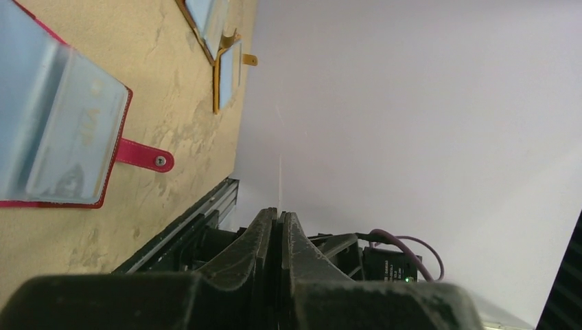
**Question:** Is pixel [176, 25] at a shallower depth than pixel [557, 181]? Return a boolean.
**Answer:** true

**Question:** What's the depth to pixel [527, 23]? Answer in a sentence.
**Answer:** It's about 70.3 centimetres away.

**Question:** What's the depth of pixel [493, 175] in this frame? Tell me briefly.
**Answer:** Somewhere near 76.5 centimetres.

